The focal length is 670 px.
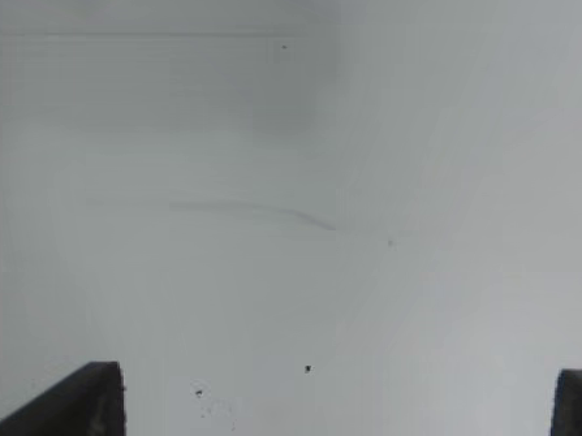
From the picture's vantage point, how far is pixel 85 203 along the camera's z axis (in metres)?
0.285

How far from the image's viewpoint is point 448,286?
0.276 m

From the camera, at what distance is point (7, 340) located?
11.49 inches

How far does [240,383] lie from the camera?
0.937 feet

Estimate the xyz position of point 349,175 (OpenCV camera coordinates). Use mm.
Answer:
(24, -18, 277)

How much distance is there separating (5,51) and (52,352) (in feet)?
0.410

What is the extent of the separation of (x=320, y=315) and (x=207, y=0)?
13.7 centimetres

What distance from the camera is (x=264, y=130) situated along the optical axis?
277 millimetres

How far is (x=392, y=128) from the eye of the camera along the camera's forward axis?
0.273 metres

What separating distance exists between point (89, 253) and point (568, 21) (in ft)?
0.714

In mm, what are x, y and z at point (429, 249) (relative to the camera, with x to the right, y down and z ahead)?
(58, 13, 276)

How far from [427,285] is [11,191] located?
6.97 inches

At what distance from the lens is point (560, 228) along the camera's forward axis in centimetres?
27.1

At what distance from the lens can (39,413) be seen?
98 millimetres

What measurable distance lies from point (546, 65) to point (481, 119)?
33mm

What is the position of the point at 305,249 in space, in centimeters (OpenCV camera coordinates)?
(0.6, 1.3, 28.2)

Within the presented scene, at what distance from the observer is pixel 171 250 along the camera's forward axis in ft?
0.931

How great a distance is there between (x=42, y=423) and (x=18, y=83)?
22.0 cm
